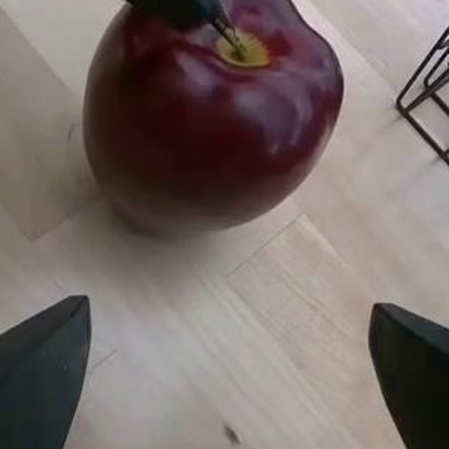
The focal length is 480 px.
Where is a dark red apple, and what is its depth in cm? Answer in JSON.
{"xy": [211, 100], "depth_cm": 11.1}
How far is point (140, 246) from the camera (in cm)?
17.5
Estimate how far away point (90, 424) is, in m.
0.149
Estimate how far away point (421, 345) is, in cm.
8.6
